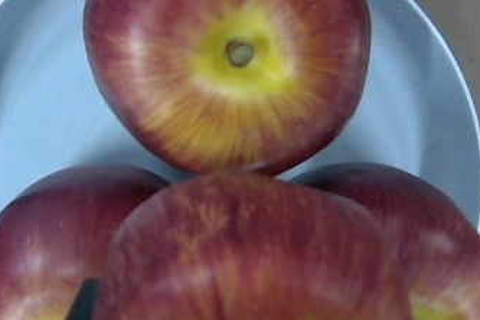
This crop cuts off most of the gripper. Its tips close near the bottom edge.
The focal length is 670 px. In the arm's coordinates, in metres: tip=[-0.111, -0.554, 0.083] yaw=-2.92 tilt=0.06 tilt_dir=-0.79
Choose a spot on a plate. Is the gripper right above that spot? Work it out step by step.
Plate: pixel (25, 113)
Where the gripper would land: (222, 215)
Offset right in the image ~ -0.069 m
Offset up in the image ~ 0.040 m
Image right, in the arm's axes = (cos(yaw), sin(yaw)) = (cos(-2.92), sin(-2.92)) = (-0.976, -0.220)
Image up, in the arm's axes = (-sin(yaw), cos(yaw)) = (0.220, -0.976)
Move = offset right * image right + offset up * image up = -0.069 * (-0.976, -0.220) + 0.040 * (0.220, -0.976) = (0.076, -0.024) m
New position = tip + move = (-0.111, -0.554) + (0.076, -0.024) = (-0.035, -0.578) m
Length of the move = sqrt(0.076**2 + (-0.024)**2) = 0.080 m
Lined up (within 0.02 m)? 0.080 >= 0.02, so no
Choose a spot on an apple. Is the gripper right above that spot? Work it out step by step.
Apple: pixel (227, 18)
Where the gripper would land: (222, 215)
Offset right in the image ~ 0.001 m
Offset up in the image ~ 0.071 m
Image right, in the arm's axes = (cos(yaw), sin(yaw)) = (cos(-2.92), sin(-2.92)) = (-0.976, -0.220)
Image up, in the arm's axes = (-sin(yaw), cos(yaw)) = (0.220, -0.976)
Move = offset right * image right + offset up * image up = 0.001 * (-0.976, -0.220) + 0.071 * (0.220, -0.976) = (0.015, -0.070) m
New position = tip + move = (-0.111, -0.554) + (0.015, -0.070) = (-0.096, -0.624) m
Length of the move = sqrt(0.015**2 + (-0.070)**2) = 0.072 m
Lined up (within 0.02 m)? 0.072 >= 0.02, so no
